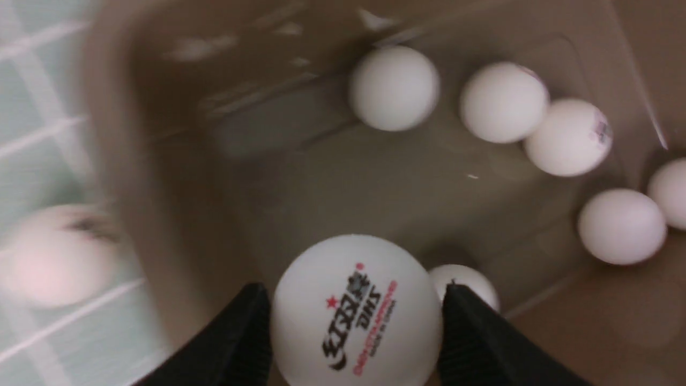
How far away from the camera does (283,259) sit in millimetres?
232

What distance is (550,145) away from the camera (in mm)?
246

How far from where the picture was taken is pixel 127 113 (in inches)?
5.70

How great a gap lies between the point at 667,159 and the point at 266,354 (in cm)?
27.8

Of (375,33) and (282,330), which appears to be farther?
(375,33)

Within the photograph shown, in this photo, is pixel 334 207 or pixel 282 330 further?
pixel 334 207

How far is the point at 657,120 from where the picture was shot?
0.933 ft

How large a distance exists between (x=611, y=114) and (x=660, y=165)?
43mm

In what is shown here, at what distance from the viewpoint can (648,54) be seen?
27.3 centimetres

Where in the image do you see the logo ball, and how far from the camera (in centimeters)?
[356,317], 9.8 centimeters

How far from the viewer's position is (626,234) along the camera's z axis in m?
0.233

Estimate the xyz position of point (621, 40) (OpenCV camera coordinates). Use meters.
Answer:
(0.161, -0.093, 0.284)

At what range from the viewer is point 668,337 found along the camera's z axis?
0.210 meters

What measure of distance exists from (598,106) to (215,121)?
21.2cm

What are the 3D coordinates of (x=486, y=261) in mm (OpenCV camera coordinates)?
(75, 33, 256)

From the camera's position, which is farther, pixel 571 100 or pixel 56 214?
pixel 571 100

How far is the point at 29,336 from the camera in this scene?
0.207m

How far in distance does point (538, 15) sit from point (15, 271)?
0.287 metres
